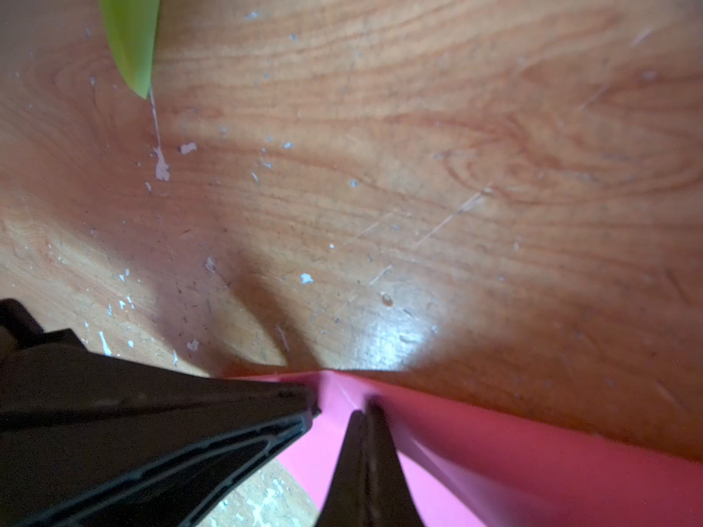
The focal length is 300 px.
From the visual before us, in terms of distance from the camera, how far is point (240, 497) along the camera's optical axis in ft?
0.51

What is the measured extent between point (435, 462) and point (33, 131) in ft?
0.90

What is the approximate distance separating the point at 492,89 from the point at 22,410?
13.0 centimetres

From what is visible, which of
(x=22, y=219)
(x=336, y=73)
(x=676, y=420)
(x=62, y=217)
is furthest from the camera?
(x=22, y=219)

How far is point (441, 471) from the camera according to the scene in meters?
0.09

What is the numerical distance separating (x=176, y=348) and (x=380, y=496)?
0.437ft

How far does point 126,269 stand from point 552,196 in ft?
0.64

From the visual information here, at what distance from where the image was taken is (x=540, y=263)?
64mm

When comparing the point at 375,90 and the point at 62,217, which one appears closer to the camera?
the point at 375,90

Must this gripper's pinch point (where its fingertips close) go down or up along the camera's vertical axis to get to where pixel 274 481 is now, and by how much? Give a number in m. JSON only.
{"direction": "down", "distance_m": 0.043}

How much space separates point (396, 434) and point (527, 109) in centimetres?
8.9

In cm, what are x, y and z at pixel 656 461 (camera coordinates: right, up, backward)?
(6.4, -3.9, -5.9)

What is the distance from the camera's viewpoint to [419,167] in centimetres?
7.4

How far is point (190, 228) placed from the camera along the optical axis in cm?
12.9

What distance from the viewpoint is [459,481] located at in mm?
85

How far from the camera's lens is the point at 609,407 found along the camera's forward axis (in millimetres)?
62

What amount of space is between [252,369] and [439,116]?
0.11m

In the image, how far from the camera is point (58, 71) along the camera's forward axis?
0.523 ft

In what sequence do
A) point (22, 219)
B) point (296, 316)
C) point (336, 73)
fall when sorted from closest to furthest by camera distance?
1. point (336, 73)
2. point (296, 316)
3. point (22, 219)

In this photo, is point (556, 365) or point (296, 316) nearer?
point (556, 365)

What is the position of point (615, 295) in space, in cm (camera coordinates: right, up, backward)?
(5.5, -0.6, -5.8)

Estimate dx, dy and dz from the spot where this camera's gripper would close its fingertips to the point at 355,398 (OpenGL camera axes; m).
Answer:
(-0.005, 0.007, -0.003)

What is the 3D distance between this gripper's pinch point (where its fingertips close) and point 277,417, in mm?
29

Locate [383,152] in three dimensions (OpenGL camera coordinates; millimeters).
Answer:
(9, 28, -78)

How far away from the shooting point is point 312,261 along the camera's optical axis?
98 millimetres

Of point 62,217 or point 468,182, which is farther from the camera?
point 62,217

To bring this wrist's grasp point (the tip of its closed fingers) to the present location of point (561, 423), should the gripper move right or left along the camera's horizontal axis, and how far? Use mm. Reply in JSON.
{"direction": "right", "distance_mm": 44}
